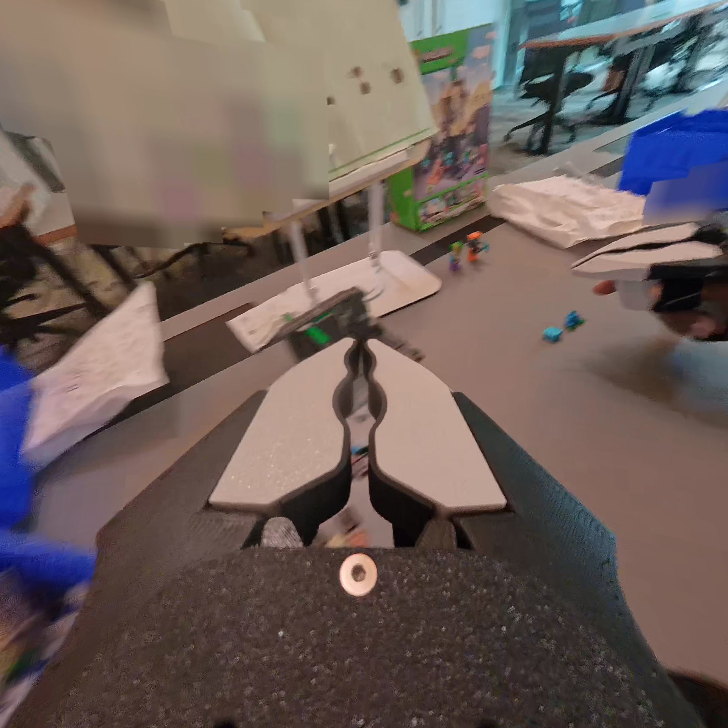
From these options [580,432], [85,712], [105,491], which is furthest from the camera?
[105,491]

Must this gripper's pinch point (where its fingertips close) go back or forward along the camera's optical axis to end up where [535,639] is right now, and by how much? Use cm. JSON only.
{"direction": "back", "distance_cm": 10.1}

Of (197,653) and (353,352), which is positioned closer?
(197,653)

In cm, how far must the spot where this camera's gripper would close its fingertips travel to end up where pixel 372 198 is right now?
39.1

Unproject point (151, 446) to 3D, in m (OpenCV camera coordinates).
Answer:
(-0.244, 0.095, 0.351)

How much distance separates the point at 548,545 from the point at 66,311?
2600 mm

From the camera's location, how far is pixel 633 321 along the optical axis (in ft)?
1.21

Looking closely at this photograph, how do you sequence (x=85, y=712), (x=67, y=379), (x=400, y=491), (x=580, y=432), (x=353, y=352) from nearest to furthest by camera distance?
1. (x=85, y=712)
2. (x=400, y=491)
3. (x=353, y=352)
4. (x=580, y=432)
5. (x=67, y=379)

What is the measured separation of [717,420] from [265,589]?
0.40 meters

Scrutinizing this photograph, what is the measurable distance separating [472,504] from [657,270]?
1.014ft

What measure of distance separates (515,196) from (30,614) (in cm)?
84.2

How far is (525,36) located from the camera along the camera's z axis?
2672 mm

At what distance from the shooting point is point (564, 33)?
8.367 ft

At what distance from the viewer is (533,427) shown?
295 millimetres

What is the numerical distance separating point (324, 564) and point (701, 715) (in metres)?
0.26

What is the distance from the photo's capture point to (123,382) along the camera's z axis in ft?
1.07

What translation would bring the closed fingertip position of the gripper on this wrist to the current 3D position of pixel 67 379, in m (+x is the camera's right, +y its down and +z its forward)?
(-0.369, 0.029, 0.238)

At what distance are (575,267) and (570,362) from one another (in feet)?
0.34

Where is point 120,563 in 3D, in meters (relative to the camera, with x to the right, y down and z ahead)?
(-0.042, 0.035, 0.053)

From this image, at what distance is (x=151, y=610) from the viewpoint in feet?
0.15

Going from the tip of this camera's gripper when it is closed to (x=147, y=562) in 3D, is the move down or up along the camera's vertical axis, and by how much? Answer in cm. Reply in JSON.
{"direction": "down", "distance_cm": 4.4}

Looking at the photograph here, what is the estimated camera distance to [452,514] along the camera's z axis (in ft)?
0.20

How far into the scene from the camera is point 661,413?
286 mm

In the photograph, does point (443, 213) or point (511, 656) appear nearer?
point (511, 656)

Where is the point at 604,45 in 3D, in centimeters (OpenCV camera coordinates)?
(169.1, -224.0, 214.7)

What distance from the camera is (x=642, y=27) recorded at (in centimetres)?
210.8

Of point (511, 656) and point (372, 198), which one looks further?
point (372, 198)
